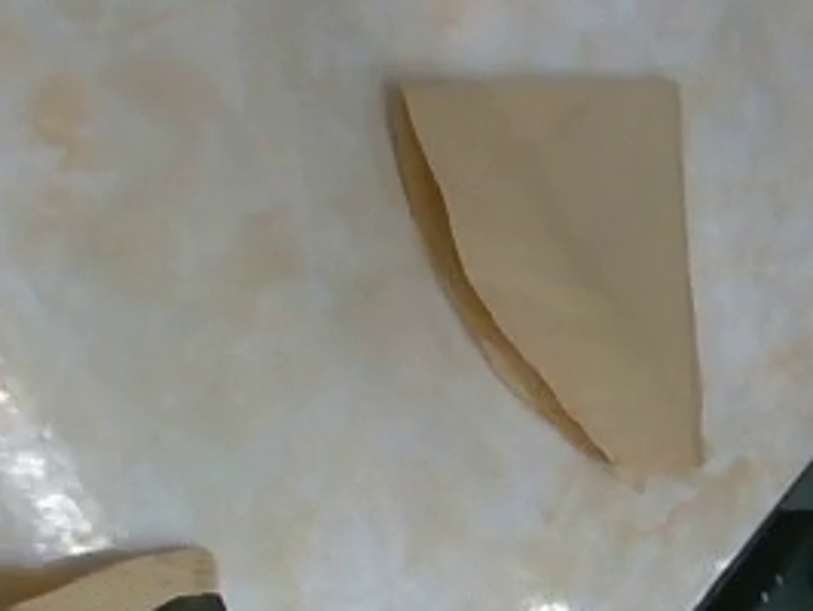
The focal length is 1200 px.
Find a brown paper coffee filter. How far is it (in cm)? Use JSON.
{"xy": [539, 178], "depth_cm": 31.0}
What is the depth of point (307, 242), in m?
0.26
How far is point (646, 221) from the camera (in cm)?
34.6
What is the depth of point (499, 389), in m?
0.30
